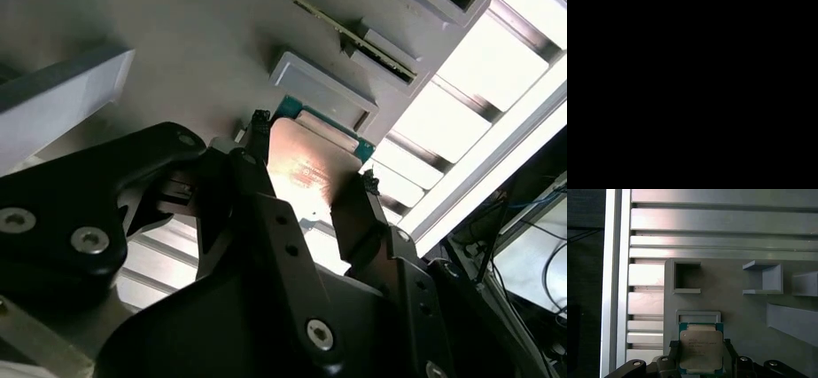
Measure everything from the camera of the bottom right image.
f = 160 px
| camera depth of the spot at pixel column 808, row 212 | 22.8 cm |
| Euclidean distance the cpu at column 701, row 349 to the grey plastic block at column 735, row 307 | 8.6 cm |
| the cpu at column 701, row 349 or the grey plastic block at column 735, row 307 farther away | the grey plastic block |
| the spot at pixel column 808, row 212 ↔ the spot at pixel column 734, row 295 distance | 16.7 cm |
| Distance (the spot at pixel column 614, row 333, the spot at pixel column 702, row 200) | 22.8 cm |
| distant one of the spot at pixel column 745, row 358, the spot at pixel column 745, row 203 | the spot at pixel column 745, row 203 |
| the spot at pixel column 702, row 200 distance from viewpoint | 22.3 cm |
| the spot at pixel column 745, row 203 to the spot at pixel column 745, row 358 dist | 20.9 cm |
